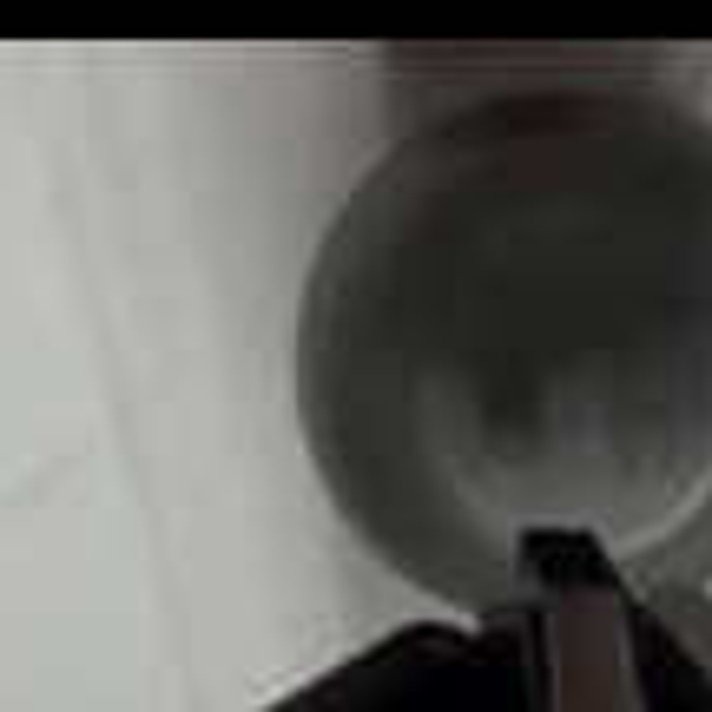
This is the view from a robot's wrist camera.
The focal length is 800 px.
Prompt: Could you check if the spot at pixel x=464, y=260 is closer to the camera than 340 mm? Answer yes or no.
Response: yes

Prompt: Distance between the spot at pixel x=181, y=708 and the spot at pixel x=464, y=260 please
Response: 218 mm

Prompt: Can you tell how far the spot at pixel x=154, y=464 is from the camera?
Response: 291 mm

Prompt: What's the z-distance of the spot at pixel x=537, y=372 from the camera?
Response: 204 mm

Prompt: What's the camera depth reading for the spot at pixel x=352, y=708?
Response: 94 mm

